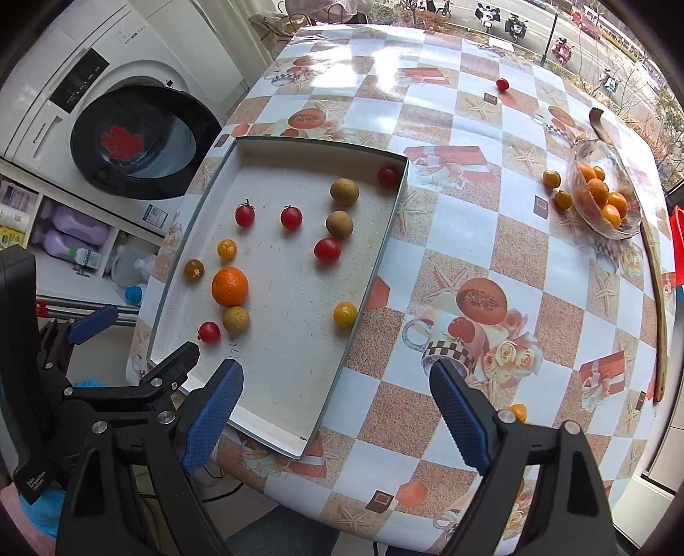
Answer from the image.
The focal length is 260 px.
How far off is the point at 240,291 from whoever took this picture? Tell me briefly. That's 23.6 centimetres.
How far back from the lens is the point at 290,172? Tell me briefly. Estimated at 27.5 centimetres.
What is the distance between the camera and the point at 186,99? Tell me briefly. Depth: 38.4 centimetres.
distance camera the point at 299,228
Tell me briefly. Estimated at 25.9 centimetres.
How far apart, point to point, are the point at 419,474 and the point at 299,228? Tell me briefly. Around 27.2 centimetres.
